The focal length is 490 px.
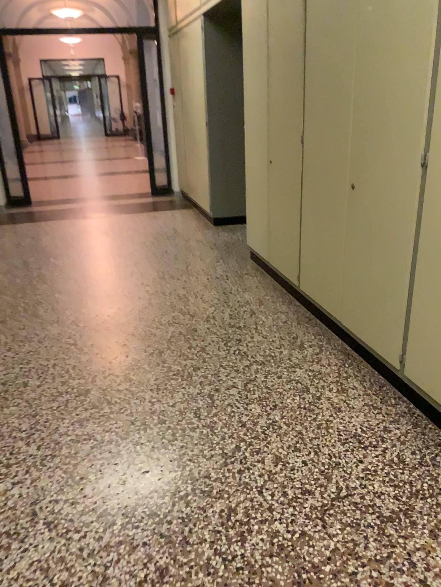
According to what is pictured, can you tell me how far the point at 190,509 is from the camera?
183 centimetres

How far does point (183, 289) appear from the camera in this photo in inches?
154

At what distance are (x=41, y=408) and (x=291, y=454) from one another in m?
1.27

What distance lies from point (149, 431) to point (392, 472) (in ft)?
3.51

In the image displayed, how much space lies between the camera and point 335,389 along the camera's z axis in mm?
2496

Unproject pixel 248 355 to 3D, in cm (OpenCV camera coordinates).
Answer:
(17, 40, 288)

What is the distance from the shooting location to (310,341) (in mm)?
2979

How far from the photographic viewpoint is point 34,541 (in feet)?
5.66

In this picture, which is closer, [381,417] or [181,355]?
[381,417]

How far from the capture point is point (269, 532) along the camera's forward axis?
5.66 feet

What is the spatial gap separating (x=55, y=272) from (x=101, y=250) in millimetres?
689

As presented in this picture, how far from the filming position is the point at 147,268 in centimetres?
441

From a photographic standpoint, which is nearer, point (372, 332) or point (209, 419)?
point (209, 419)

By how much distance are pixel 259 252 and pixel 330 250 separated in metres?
1.37

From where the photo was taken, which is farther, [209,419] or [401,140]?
[209,419]

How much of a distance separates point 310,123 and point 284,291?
51.3 inches

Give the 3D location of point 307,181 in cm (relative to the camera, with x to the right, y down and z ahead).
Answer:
(56, -67, 307)

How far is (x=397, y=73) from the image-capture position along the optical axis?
2.06 m

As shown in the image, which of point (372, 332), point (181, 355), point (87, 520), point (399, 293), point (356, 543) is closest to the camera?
point (356, 543)

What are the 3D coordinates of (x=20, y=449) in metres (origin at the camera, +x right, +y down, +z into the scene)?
(-0.89, 0.73, 2.18)

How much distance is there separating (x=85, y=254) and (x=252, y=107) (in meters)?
2.17

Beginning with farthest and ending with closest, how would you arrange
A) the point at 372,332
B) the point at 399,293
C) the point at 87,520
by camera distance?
1. the point at 372,332
2. the point at 399,293
3. the point at 87,520

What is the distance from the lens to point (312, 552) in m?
1.64
